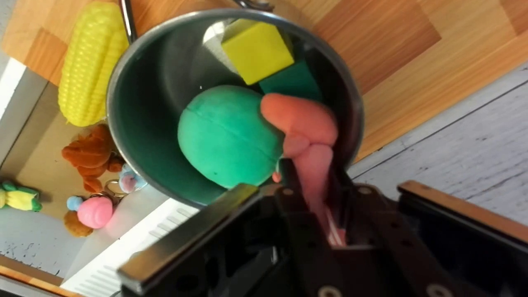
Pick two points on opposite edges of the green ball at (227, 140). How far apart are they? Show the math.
Real size ≈ 5.1 cm
Edges: (189, 161), (265, 120)
Size in pixels = √((265 − 189)² + (161 − 120)²) = 86 px
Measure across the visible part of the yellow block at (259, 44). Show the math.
Real size ≈ 3.2 cm
Edges: (230, 59), (280, 34)
Size in pixels = √((280 − 230)² + (59 − 34)²) = 56 px
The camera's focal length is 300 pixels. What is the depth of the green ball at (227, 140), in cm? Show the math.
Depth = focal length × real size ÷ size in pixels = 300 × 5.1 ÷ 86 = 17.8 cm
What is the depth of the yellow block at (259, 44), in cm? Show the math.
Depth = focal length × real size ÷ size in pixels = 300 × 3.2 ÷ 56 = 17.1 cm
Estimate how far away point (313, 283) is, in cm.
7.4
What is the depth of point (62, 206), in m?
0.455
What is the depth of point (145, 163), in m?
0.179
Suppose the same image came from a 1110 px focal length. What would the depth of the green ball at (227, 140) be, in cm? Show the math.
Depth = focal length × real size ÷ size in pixels = 1110 × 5.1 ÷ 86 = 65.8 cm
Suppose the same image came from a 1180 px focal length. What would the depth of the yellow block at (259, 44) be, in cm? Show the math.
Depth = focal length × real size ÷ size in pixels = 1180 × 3.2 ÷ 56 = 67.4 cm
